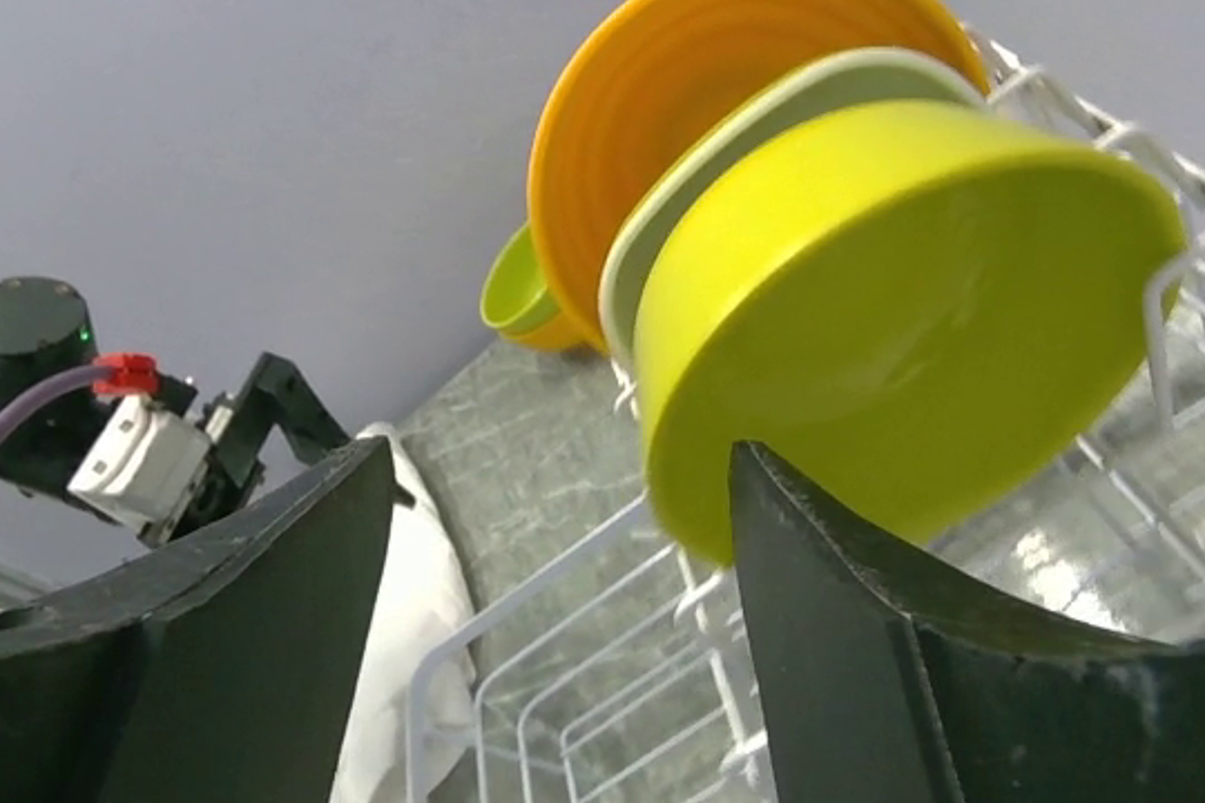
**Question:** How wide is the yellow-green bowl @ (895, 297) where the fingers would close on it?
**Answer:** 4 in

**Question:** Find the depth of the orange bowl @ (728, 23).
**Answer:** 9 in

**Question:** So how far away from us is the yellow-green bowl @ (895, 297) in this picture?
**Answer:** 8 in

